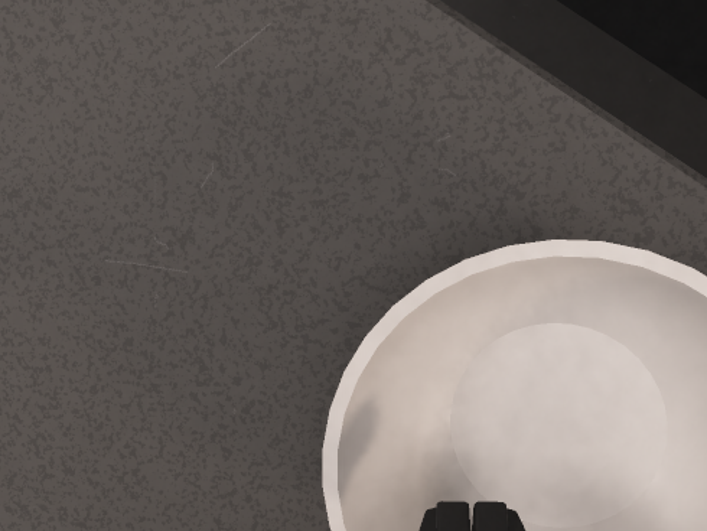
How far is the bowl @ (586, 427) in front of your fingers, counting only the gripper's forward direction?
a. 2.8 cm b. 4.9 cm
a
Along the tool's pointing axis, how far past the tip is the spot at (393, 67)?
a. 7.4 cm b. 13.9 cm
a
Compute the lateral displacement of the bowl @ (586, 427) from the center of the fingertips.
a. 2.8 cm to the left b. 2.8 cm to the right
b
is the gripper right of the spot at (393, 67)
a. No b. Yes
b
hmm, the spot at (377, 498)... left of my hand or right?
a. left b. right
a
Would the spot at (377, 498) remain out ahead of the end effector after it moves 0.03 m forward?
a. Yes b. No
b
